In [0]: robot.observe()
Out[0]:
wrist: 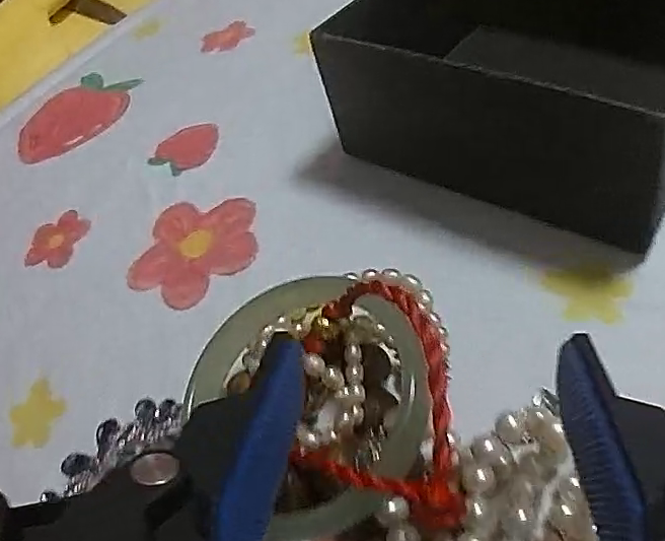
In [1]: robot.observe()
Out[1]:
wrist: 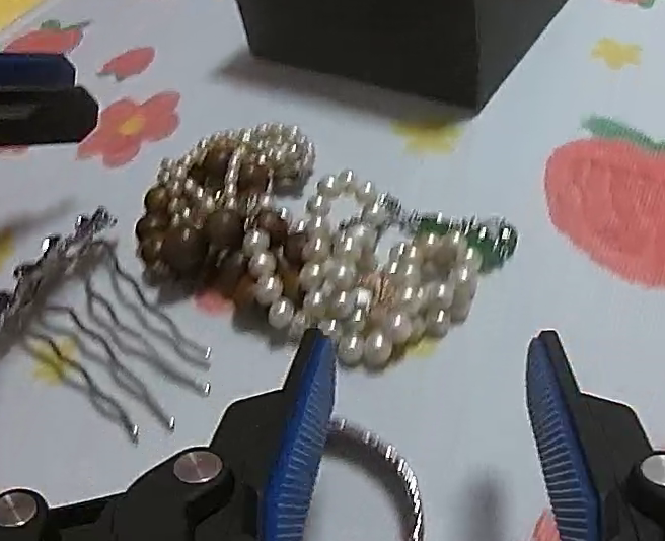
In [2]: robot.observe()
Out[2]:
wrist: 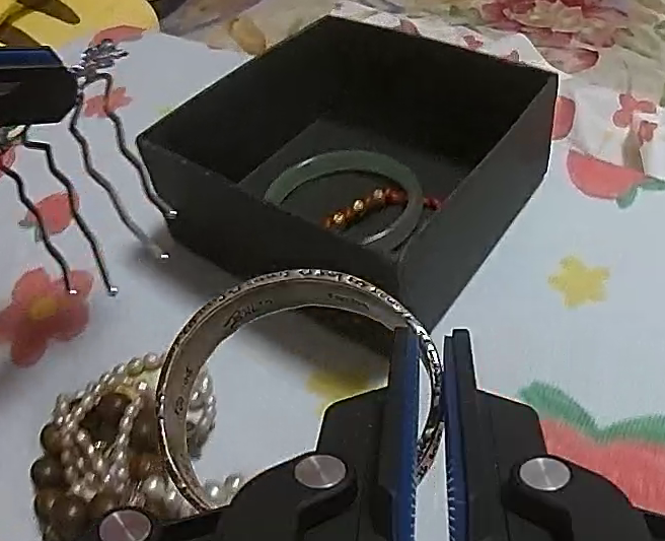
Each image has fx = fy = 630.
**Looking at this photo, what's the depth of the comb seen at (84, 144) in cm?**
That's 34.6 cm.

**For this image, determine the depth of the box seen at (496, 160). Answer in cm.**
About 21.5 cm.

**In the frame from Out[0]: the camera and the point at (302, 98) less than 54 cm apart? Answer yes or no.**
yes

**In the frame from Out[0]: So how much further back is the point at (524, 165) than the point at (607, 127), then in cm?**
The point at (524, 165) is farther by 3.3 cm.

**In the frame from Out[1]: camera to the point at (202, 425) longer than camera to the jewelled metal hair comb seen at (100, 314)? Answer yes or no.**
no

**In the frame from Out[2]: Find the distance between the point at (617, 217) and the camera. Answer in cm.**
It's about 26.0 cm away.

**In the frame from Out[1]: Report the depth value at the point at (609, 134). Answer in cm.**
Roughly 22.0 cm.

